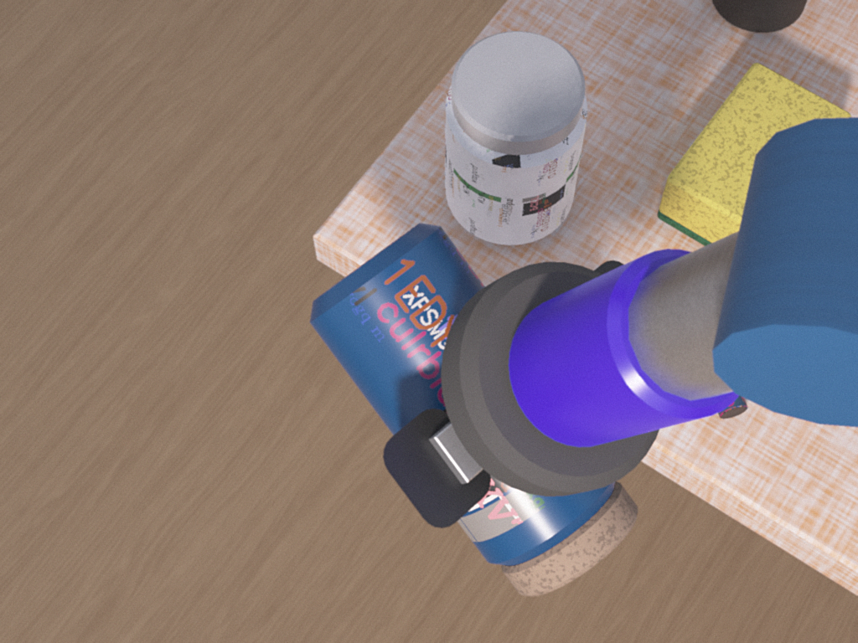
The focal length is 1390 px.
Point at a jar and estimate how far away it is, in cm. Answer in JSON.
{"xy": [514, 136], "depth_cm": 62.4}
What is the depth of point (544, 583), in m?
0.534
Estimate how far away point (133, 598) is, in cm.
153.5
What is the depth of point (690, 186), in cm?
68.2
